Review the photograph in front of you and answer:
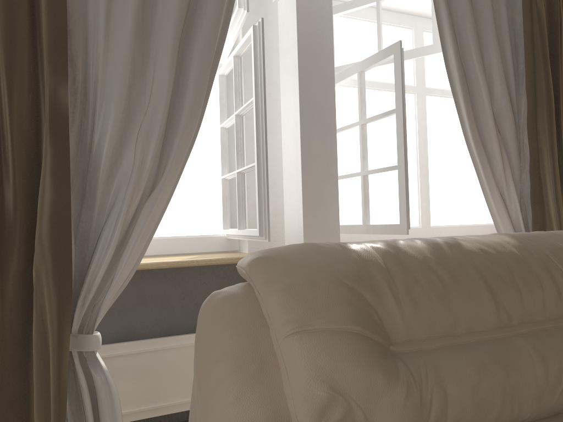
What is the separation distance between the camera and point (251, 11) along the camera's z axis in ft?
8.53

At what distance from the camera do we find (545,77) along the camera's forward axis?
7.64 ft

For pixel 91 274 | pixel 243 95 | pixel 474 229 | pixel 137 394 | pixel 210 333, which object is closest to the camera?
pixel 210 333

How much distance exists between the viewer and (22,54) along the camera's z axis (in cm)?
143

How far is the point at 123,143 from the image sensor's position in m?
1.65

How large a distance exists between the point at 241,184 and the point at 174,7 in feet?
2.83

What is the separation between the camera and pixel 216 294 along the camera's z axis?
1.26 metres

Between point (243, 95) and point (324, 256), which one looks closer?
point (324, 256)

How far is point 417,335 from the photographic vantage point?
1130mm

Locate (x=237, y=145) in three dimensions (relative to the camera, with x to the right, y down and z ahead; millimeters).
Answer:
(-205, -309, 2290)

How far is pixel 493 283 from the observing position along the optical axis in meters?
1.27

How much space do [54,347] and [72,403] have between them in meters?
0.26

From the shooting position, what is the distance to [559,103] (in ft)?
7.85

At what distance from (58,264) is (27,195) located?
0.76 feet

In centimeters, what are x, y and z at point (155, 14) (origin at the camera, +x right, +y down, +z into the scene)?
(-44, -69, 170)

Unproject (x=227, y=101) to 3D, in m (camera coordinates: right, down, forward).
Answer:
(-0.29, -0.59, 2.64)

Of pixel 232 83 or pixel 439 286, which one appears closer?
pixel 439 286

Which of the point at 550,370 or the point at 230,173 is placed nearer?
the point at 550,370

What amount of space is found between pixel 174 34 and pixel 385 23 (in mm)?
1897

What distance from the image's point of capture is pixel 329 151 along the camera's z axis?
2.35 metres

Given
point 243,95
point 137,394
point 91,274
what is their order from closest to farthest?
1. point 91,274
2. point 137,394
3. point 243,95

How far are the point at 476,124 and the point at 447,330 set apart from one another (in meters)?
1.41

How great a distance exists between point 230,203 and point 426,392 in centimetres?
177
